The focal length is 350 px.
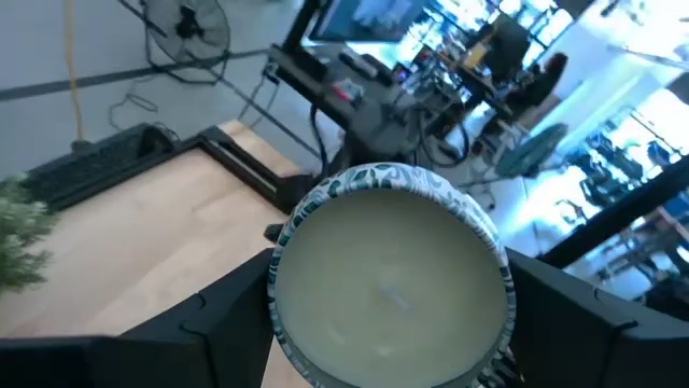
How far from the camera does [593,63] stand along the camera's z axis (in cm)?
395.5

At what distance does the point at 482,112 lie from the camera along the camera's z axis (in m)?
3.513

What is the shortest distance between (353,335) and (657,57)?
542.0cm

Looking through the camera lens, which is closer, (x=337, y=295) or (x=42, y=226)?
(x=337, y=295)

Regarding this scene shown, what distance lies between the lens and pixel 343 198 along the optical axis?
84mm

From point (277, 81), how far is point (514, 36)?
9.658 feet

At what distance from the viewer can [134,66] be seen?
7.373 ft

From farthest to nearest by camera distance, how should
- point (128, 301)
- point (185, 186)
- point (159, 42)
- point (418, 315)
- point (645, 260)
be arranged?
point (645, 260), point (159, 42), point (185, 186), point (128, 301), point (418, 315)

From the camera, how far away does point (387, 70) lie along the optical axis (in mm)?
1400

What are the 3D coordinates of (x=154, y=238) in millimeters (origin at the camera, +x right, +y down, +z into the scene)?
(-323, 69, 580)

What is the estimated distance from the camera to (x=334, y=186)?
82 mm

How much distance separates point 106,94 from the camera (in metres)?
1.951

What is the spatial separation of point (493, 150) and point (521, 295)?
3.791 meters

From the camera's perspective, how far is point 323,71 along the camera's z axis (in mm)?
1027

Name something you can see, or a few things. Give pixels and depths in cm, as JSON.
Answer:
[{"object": "blue-white patterned cup", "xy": [389, 274], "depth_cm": 8.9}]

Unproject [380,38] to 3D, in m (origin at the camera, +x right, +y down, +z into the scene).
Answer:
(0.121, -0.580, 1.266)

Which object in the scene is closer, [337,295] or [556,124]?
[337,295]

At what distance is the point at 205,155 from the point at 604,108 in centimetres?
490.7
